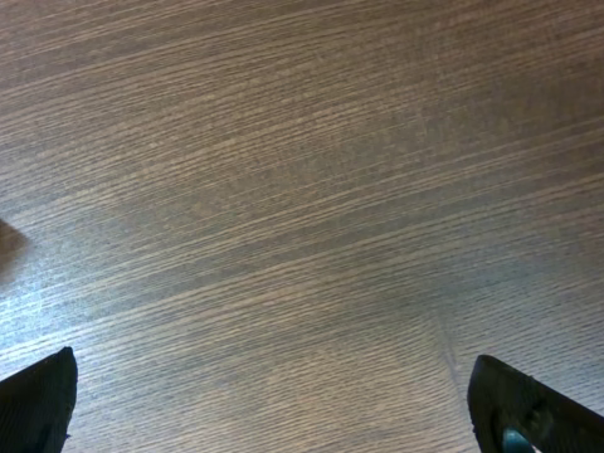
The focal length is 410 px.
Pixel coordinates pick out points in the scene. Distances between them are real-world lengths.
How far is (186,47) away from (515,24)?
0.179 metres

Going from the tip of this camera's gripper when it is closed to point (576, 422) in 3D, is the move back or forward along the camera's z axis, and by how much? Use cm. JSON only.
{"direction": "back", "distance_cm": 2.7}

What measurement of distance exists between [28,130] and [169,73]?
3.24 inches

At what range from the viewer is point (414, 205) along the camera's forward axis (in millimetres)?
218

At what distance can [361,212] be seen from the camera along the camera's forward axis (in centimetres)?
21.7

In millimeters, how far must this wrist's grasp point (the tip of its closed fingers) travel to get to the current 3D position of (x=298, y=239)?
122

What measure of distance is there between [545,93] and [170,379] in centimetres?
24.9

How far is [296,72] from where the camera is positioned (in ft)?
0.721

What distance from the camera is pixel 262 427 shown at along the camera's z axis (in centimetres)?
20.6

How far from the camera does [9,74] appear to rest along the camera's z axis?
8.29 inches

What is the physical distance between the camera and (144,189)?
0.211 metres

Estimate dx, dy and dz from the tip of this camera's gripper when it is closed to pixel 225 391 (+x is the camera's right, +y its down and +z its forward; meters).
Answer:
(-0.032, 0.050, 0.112)

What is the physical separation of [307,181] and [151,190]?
0.271ft

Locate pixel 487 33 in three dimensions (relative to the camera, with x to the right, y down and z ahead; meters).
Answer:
(0.100, -0.105, 0.227)

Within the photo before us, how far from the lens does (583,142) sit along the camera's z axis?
22.6 cm

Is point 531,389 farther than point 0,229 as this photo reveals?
No

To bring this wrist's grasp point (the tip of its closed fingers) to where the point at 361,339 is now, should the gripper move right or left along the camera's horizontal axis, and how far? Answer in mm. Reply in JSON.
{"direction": "right", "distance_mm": 37}

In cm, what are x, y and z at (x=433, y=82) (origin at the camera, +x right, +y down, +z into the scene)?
(7.0, -7.7, 22.4)

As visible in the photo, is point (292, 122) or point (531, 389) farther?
point (292, 122)

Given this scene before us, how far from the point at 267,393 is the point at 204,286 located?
0.208ft

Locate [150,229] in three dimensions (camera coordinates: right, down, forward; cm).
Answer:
(-8.0, 0.2, 21.0)

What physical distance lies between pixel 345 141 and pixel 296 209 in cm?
4.5

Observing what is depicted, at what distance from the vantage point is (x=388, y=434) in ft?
0.687

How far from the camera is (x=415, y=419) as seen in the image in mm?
211

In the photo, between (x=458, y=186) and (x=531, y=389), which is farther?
(x=458, y=186)
